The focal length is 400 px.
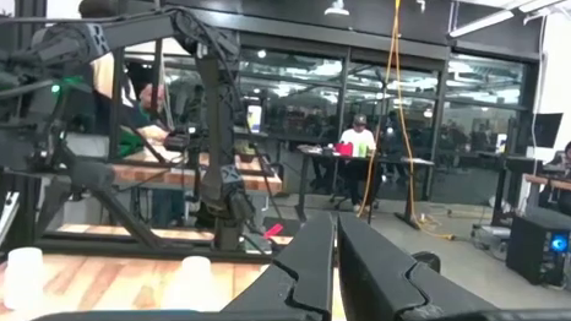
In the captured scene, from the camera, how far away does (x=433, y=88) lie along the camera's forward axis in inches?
183.10

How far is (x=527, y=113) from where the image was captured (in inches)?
185.21

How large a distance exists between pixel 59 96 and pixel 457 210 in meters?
4.92

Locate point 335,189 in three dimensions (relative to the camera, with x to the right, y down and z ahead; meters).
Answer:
(0.521, 0.298, 4.101)

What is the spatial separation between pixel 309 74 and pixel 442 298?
15.038ft

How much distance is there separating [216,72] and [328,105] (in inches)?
154.82

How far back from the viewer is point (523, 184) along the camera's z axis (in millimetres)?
3597

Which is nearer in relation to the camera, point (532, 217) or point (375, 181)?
point (532, 217)

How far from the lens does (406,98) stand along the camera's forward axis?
4655 mm

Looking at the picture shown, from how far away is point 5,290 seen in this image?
532 mm

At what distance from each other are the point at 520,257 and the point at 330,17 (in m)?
3.07

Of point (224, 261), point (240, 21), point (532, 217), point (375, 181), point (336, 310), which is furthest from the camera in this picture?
point (240, 21)

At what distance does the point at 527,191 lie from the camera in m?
3.54

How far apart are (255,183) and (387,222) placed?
305.0 centimetres

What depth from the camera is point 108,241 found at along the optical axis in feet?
2.47

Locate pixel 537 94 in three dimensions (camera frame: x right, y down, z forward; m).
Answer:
(3.032, -0.789, 4.595)

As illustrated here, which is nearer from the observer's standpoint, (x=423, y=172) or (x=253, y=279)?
(x=253, y=279)

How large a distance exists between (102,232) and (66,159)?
0.30 m

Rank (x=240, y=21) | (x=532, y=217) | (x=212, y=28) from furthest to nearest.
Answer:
(x=240, y=21)
(x=532, y=217)
(x=212, y=28)

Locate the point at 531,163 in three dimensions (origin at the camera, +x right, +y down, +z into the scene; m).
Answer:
(2.160, 0.026, 3.356)

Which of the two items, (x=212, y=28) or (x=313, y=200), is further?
(x=313, y=200)

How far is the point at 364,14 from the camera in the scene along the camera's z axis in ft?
14.59

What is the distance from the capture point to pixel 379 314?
6.7cm
